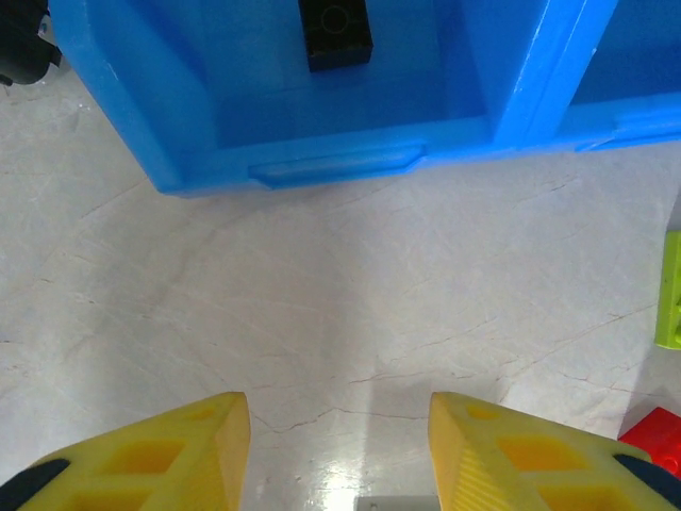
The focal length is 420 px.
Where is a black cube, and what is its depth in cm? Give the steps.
Position in the image: (335, 32)
Edge pixels: (304, 37), (368, 27)
Size in pixels = sqrt((368 - 304)**2 + (37 - 27)**2) = 65 px
Real size ~ 3.1 cm
Depth = focal length * real size / size in pixels = 420 * 3.1 / 65 = 20.0 cm
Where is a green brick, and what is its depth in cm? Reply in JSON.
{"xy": [670, 293], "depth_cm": 22.2}
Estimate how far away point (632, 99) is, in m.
0.173
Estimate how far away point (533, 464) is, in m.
0.072
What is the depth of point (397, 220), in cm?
22.8
